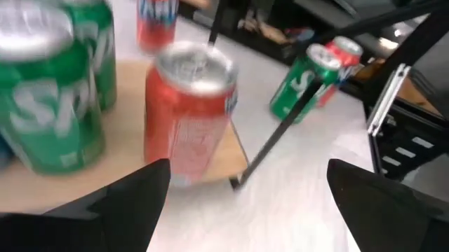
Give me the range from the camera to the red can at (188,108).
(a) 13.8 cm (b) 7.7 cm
(a)
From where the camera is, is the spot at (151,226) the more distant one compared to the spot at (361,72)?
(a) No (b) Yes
(a)
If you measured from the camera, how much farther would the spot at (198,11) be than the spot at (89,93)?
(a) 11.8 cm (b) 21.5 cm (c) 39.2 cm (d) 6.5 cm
(c)
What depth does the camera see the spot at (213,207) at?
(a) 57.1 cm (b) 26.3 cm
(b)
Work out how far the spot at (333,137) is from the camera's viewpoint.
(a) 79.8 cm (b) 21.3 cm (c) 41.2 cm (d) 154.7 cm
(c)
